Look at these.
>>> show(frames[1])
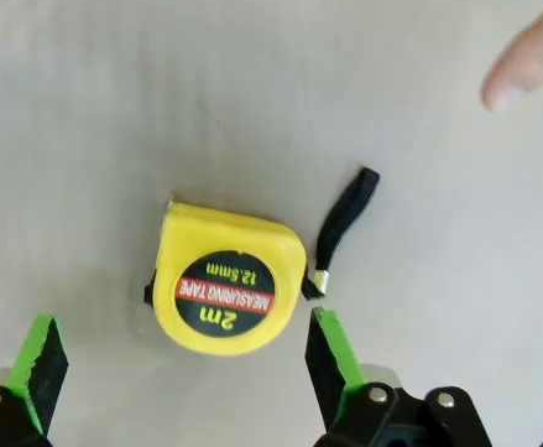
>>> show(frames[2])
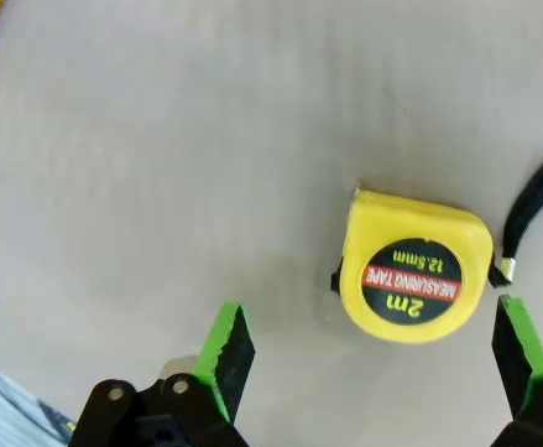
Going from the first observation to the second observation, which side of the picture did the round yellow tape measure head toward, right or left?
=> Right
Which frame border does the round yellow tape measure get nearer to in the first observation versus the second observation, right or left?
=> Left
